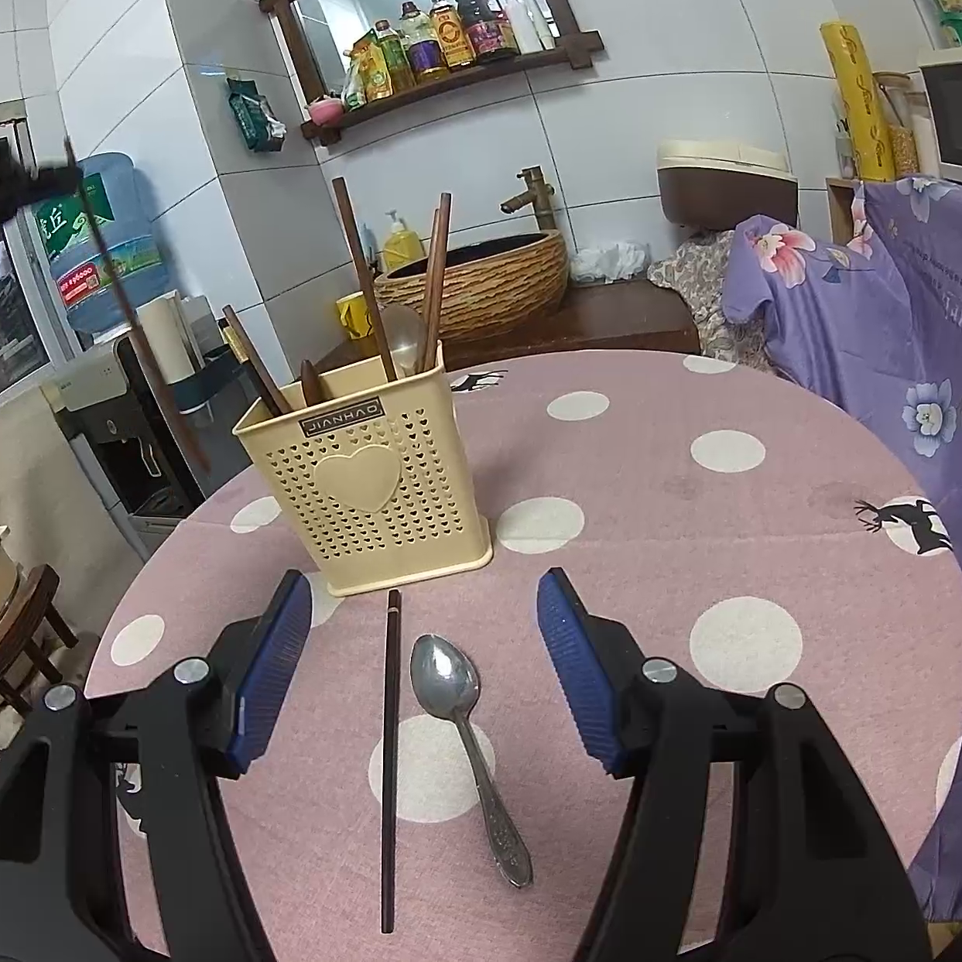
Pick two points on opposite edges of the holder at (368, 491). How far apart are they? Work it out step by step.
Physical size ≈ 13.1 cm
Opposite edges: (278, 501), (463, 452)
Size in the image = √((463 - 278)² + (501 - 452)²) = 191 px
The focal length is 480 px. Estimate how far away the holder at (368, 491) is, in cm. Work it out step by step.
Distance = focal length × physical size / size in the image = 480 × 13.1 / 191 = 32.9 cm
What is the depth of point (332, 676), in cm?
29.1
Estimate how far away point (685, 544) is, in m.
0.29
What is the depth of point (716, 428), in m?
0.39
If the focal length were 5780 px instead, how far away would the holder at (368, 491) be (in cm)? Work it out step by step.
Distance = focal length × physical size / size in the image = 5780 × 13.1 / 191 = 396.4 cm
